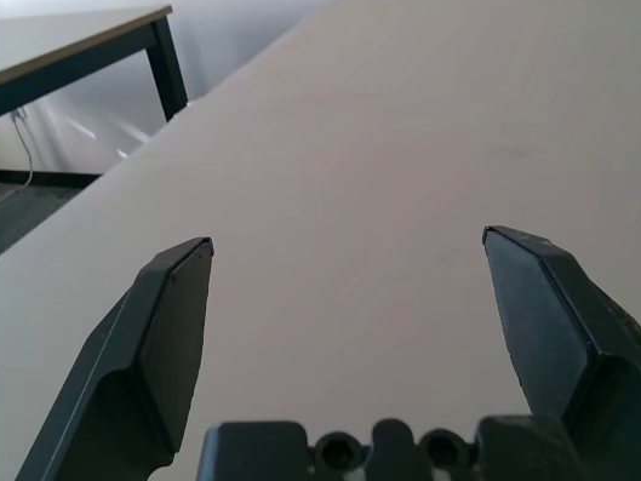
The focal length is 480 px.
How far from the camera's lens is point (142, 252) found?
9.41 inches

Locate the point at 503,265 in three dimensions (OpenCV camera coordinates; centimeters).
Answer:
(4.2, 0.6, 11.0)

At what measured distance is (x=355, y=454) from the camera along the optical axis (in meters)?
0.062

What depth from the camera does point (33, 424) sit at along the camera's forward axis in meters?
0.161

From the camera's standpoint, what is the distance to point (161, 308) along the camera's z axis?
3.60 inches

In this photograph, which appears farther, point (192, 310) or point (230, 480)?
point (192, 310)

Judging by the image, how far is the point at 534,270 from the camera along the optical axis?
96 mm

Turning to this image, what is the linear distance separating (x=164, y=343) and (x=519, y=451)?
6.3 cm

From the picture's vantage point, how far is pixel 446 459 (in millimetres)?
64

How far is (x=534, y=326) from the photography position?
9.5 centimetres

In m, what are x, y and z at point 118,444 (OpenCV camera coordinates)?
(-0.033, 0.033, 0.078)

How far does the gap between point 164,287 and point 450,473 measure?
6.2 cm

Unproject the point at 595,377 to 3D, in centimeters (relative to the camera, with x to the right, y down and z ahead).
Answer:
(4.4, 2.2, 7.7)

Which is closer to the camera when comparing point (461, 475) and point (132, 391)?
point (461, 475)

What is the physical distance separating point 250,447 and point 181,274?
4.8 centimetres

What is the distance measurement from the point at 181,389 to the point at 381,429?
4.9 cm

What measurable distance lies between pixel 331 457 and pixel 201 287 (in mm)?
60

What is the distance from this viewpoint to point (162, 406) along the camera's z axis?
87 millimetres

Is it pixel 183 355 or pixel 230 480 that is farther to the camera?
pixel 183 355

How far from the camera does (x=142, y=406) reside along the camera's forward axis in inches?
3.29
